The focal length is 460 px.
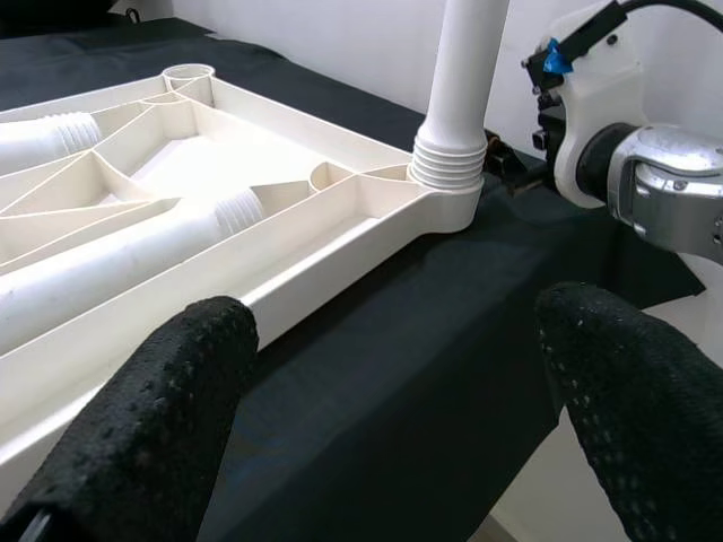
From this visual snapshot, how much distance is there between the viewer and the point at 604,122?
0.883 feet

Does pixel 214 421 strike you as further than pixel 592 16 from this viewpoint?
No

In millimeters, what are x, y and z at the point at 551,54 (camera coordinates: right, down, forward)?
(106, -122, 255)

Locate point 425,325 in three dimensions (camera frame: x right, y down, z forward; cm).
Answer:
(3.4, 3.2, 25.9)

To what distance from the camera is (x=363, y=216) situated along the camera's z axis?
0.316 m

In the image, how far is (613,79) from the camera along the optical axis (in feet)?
0.848

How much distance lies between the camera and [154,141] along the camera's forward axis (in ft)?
1.298

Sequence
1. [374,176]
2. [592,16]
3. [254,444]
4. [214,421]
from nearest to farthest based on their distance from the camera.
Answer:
[214,421] → [254,444] → [592,16] → [374,176]

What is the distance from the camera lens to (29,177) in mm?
301

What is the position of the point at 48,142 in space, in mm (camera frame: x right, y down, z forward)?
(-220, -89, 312)

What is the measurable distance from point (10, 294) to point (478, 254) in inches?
10.07

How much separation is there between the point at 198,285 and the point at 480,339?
161 mm

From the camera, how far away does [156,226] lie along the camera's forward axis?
0.753 ft

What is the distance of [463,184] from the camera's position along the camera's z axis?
0.304 meters

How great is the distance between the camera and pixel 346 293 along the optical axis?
273 mm

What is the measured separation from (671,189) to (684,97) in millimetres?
202

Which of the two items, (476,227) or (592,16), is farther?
(476,227)

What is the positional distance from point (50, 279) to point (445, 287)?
0.674 feet

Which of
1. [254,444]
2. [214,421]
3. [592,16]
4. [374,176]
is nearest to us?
[214,421]

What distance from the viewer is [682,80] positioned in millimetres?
366

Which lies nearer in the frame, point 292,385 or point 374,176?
point 292,385

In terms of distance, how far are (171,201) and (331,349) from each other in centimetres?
13.4

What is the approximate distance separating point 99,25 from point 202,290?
0.832 meters
